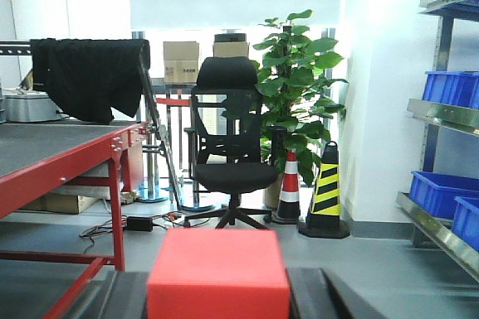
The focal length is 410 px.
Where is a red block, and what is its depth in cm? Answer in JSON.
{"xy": [217, 285], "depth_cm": 8.9}
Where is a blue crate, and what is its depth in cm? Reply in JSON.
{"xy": [465, 227], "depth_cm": 170.5}
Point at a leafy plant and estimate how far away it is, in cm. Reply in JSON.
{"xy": [293, 84], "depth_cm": 276.8}
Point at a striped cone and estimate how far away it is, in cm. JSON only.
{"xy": [288, 213], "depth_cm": 293.6}
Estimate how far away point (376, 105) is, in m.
2.440
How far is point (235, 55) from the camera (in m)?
2.983
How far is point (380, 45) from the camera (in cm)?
235.2
